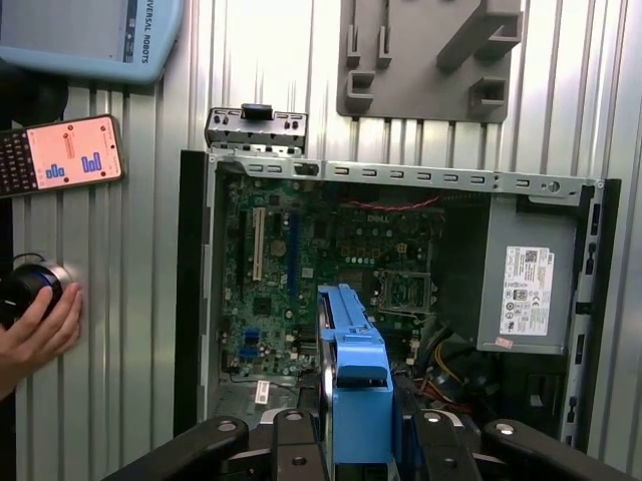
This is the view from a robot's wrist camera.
Which one is deeper in the image, the spot at (508, 216) or the spot at (195, 105)?
the spot at (195, 105)
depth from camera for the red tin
There isn't a red tin in this view.
Is the distance from the camera to the orange-screen handheld greater than the distance to the spot at (390, 166)? True or false?
true
Would you say the black knob sits under 30 centimeters away from the camera? True or false?
false
